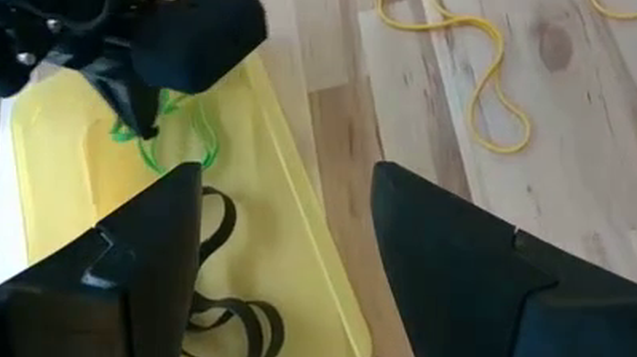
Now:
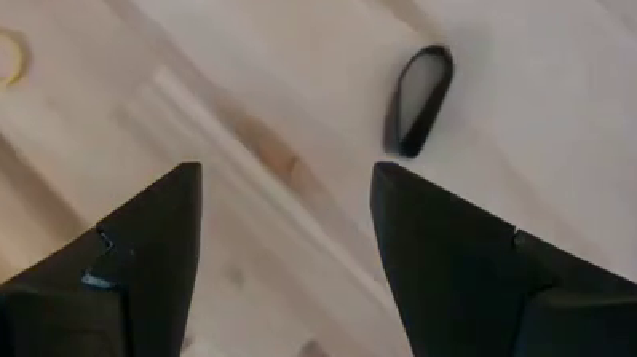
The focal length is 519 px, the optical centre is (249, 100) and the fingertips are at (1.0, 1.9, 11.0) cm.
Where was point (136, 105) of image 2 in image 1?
[615, 244]
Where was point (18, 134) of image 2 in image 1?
[485, 200]
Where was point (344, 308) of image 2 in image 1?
out of view
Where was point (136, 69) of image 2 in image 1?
[632, 212]
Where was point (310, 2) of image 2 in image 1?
out of view
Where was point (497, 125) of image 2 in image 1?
out of view
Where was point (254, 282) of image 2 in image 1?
out of view
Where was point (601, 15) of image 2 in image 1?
out of view
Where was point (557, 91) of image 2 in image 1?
out of view
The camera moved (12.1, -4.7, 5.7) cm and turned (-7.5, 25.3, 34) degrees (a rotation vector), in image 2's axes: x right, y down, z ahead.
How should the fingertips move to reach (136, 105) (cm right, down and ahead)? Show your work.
Match in image 1: (615, 244)
Lens distortion: small
With the camera's turn undone = (615, 244) rotated by (7.5, -25.3, -34) degrees = (344, 30)
Parallax in x = 344 − 136 = 208 px
Pixels from centre = 344 − 249 = 95 px
Depth = (focal length × move right − pixels from centre × move ahead) ÷ parallax = (519 × 12.1 − 95 × 5.7) ÷ 208 = (6279.9 − 541.5) ÷ 208 = 5738.4 ÷ 208 = 27.6 cm
Right of the camera = (x − centre x) × depth ÷ focal length = (136 − 249) × 27.6 ÷ 519 = -6.0 cm
Down from the camera = (y − centre y) × depth ÷ focal length = (105 − 100) × 27.6 ÷ 519 = 0.3 cm
Offset = (right, down, depth) − fingertips = (-6.0, 0.3, 27.6) − (1.0, 1.9, 11.0) = (-7.0, -1.6, 16.6) cm
Is that point where the fingertips would close? no
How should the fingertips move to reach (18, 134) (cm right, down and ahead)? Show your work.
Match in image 1: (485, 200)
Lens distortion: small
With the camera's turn undone = (485, 200) rotated by (7.5, -25.3, -34) degrees = (247, 57)
Parallax in x = 247 − 18 = 229 px
Pixels from centre = 247 − 249 = -2 px
Depth = (focal length × move right − pixels from centre × move ahead) ÷ parallax = (519 × 12.1 − (-2) × 5.7) ÷ 229 = (6279.9 − (-11.4)) ÷ 229 = 6291.3 ÷ 229 = 27.5 cm
Right of the camera ≈ -12.4 cm
Down from the camera ≈ 1.8 cm
Offset = (right, down, depth) − fingertips = (-12.4, 1.8, 27.5) − (1.0, 1.9, 11.0) = (-13.4, -0.1, 16.5) cm
Is that point where the fingertips would close? no
